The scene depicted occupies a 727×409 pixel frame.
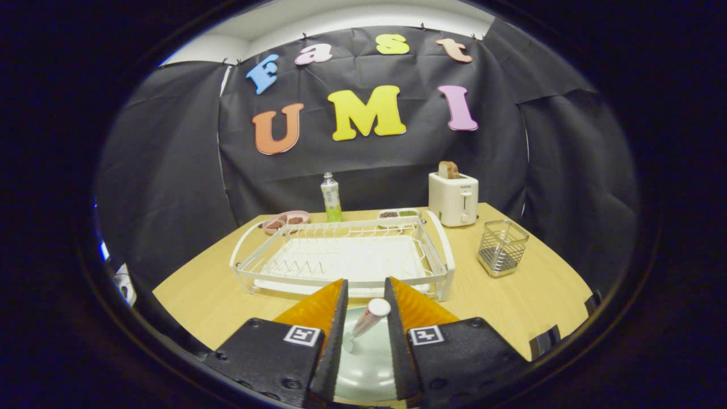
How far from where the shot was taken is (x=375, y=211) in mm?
820

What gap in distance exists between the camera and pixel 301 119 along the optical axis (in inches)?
29.67

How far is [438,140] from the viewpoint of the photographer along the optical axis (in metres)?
0.751

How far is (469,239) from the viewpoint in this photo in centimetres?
46.4

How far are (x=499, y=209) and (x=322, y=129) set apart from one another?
1.042 metres

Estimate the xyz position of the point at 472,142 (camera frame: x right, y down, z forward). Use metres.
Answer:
(0.511, -0.377, 0.737)

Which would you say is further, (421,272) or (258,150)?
(258,150)

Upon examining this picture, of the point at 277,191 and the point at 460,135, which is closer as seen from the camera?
the point at 460,135

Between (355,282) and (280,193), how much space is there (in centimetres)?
78.8

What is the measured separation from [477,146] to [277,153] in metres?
1.009

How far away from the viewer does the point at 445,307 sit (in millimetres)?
250

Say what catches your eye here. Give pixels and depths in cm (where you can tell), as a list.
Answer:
- shallow divided tray (397,215)
- plate (363,363)
- bench (527,307)
- dish rack (341,258): 43.1 cm
- clear bottle (331,197)
- pink dish (284,218)

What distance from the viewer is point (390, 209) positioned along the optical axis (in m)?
0.777

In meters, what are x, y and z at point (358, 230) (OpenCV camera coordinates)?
(-0.034, 0.078, 0.571)

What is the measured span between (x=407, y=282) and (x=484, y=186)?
815 millimetres

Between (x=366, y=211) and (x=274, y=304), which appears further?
(x=366, y=211)

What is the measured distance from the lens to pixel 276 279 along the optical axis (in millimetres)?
259

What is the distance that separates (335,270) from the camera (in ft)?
1.256
